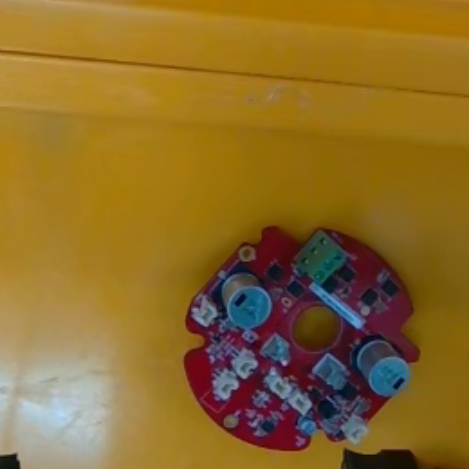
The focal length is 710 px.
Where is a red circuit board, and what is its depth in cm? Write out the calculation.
Position in the image: (262, 385)
Edges: (227, 432), (369, 250)
Apparent span = sqrt((369 - 227)^2 + (432 - 250)^2) = 231 px
Actual span ≈ 9.1 cm
Depth = focal length * actual span / apparent span = 710 * 9.1 / 231 = 28.0 cm
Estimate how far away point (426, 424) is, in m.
0.299
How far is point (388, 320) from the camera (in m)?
0.279
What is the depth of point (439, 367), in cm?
29.1
